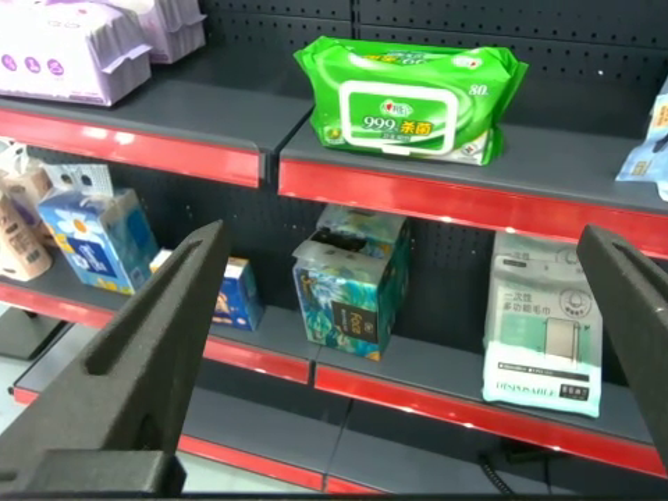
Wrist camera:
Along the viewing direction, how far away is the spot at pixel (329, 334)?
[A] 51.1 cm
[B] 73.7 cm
B
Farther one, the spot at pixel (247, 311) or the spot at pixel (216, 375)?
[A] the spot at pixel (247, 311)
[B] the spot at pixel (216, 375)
B
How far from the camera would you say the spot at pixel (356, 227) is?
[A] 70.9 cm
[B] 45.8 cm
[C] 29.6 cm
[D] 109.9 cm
A
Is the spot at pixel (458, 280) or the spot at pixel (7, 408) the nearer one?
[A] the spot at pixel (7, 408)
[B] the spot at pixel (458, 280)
B
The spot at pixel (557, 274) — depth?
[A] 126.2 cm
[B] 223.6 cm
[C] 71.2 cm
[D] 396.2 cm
C
